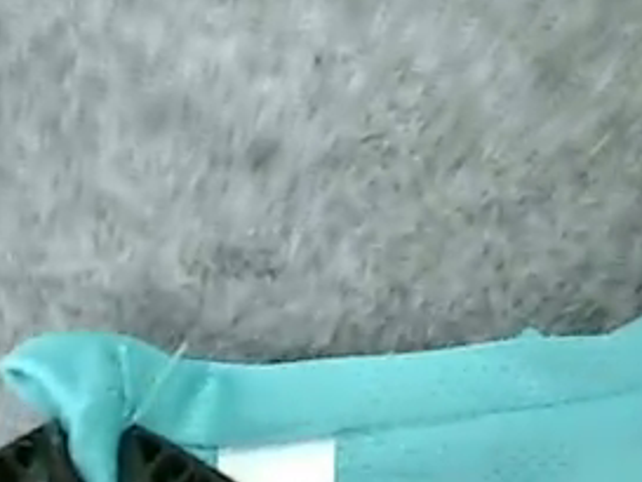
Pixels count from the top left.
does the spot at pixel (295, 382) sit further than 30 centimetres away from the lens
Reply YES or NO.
NO
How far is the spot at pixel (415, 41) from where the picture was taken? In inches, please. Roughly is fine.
5 inches
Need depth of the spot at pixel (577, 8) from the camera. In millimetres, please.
140 millimetres
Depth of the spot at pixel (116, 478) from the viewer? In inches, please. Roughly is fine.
5 inches
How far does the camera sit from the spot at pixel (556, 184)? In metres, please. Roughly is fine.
0.14 metres
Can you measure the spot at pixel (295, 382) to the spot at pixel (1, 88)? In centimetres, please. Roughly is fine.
5 centimetres
